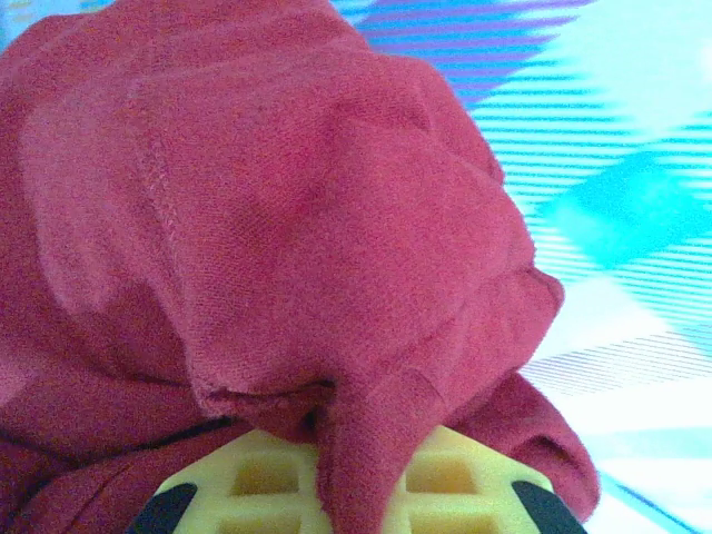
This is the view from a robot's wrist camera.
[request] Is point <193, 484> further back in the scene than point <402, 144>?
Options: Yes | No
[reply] No
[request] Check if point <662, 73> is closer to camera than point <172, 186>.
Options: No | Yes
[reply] No
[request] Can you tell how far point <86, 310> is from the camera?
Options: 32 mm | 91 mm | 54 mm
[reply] 91 mm
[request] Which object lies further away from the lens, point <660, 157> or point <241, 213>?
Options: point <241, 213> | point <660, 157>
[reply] point <660, 157>
